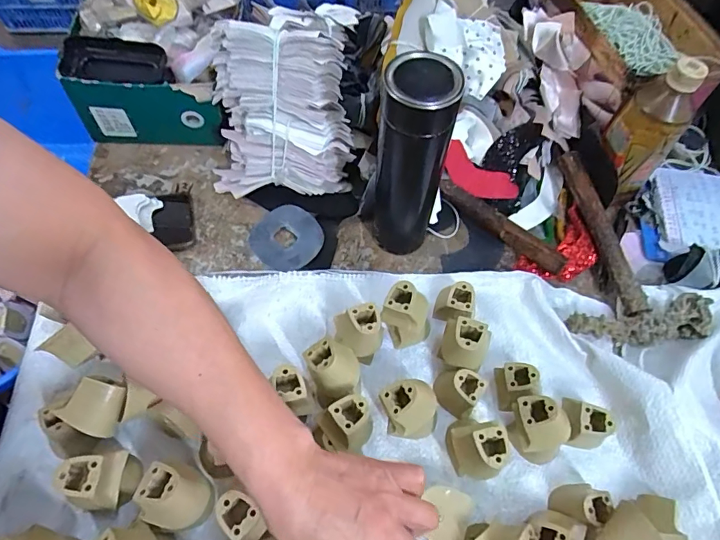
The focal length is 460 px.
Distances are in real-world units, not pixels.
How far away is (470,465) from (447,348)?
106mm

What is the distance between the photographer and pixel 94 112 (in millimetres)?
552

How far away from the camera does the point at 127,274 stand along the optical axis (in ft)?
0.86

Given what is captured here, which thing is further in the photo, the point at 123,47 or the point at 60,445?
the point at 123,47

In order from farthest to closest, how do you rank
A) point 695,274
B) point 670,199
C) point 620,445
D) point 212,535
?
1. point 670,199
2. point 695,274
3. point 620,445
4. point 212,535

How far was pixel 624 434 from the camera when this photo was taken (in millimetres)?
440

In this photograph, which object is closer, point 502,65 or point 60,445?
point 60,445

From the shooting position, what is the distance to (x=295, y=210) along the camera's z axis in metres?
0.55

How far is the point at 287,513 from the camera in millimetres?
283

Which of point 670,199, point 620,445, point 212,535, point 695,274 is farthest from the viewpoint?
point 670,199

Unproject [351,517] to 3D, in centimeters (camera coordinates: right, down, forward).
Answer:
(-0.5, 15.3, 28.4)

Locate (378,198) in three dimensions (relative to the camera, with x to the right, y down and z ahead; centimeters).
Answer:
(2.1, -7.9, 51.2)

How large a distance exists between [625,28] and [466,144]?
273mm

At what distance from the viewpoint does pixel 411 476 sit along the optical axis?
0.32 metres

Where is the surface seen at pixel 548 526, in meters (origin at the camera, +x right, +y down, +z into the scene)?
(0.152, 0.206, 0.367)

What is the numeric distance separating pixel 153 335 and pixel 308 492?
0.445 ft

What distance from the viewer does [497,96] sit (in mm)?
533

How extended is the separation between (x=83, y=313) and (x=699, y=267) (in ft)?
1.96

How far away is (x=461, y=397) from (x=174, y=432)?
26.4 cm

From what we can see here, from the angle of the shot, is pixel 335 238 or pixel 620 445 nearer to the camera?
pixel 620 445

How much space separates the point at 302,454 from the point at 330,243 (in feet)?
0.94

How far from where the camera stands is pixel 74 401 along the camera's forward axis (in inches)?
14.78

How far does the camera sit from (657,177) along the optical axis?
591 millimetres
